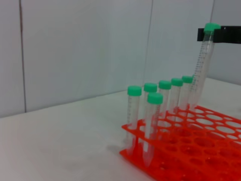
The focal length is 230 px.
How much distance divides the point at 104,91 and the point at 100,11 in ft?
0.696

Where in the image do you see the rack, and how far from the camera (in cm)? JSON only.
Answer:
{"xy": [211, 150], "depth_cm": 31.0}

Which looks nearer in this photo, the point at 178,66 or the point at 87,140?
the point at 87,140

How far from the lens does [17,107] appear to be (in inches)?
19.26

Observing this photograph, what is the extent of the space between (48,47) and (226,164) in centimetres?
40.3

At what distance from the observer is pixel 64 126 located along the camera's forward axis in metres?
0.451

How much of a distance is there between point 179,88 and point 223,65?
2.078 feet

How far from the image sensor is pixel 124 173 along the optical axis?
0.329m

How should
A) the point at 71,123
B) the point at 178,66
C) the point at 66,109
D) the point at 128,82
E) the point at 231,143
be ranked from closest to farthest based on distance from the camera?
the point at 231,143
the point at 71,123
the point at 66,109
the point at 128,82
the point at 178,66

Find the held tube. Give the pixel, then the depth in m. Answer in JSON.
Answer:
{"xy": [202, 66], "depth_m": 0.398}

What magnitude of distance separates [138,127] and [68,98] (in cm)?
27.3

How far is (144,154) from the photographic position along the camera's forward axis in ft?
1.084

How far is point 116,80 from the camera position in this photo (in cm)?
67.0

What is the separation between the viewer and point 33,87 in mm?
503

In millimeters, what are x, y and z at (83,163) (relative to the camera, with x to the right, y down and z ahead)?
(-52, 108, 345)

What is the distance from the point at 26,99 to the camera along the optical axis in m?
0.499

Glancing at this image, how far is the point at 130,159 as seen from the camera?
1.146ft

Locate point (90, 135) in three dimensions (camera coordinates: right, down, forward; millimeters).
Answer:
(-50, 82, 426)

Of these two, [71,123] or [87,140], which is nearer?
[87,140]
